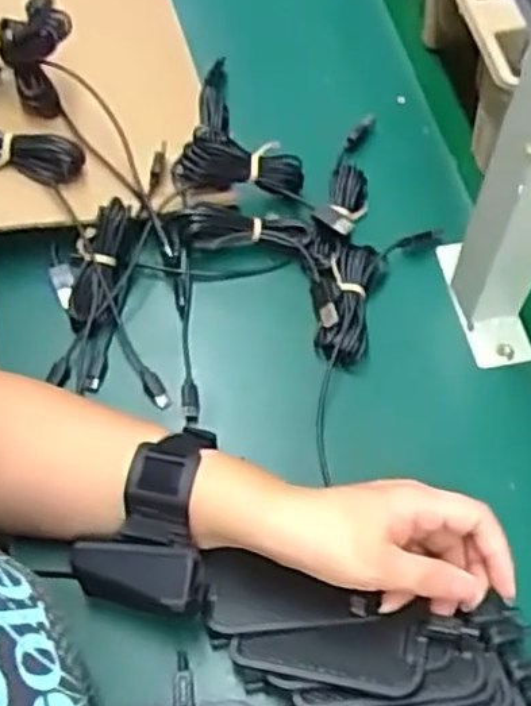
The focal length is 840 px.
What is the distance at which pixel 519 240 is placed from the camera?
19.28 inches

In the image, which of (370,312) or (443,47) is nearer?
(370,312)

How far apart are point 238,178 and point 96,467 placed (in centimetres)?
23.5

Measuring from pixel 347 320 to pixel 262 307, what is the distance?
64mm

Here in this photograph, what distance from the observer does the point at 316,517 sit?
0.423m

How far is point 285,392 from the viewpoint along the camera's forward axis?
1.807 feet

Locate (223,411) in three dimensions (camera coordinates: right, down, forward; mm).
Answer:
(-27, 37, 541)

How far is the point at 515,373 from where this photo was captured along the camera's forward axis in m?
0.542

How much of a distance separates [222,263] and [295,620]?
0.253 m

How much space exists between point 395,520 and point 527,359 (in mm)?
191

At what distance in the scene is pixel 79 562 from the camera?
43.8 centimetres

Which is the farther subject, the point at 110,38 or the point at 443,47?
the point at 110,38

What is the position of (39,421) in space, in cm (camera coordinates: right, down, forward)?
(-12.7, 3.9, 47.8)

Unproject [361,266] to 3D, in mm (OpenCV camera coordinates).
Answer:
(66, -59, 571)

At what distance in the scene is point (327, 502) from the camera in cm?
42.9

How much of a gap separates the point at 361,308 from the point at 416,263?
0.061 meters

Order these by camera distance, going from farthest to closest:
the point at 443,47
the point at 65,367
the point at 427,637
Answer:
the point at 443,47, the point at 65,367, the point at 427,637

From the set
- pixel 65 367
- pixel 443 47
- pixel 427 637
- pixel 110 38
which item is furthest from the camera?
pixel 110 38

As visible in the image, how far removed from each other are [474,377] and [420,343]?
42mm

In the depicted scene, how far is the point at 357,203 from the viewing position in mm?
609

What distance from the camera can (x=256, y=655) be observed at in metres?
0.434

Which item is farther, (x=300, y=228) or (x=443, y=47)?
(x=443, y=47)

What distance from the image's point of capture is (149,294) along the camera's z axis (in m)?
0.572
